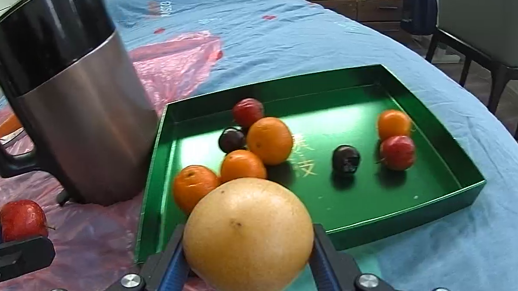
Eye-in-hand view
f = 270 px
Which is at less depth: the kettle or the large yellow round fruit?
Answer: large yellow round fruit
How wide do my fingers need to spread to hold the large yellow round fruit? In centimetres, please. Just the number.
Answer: 4.7
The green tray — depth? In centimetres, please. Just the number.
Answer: 30.9
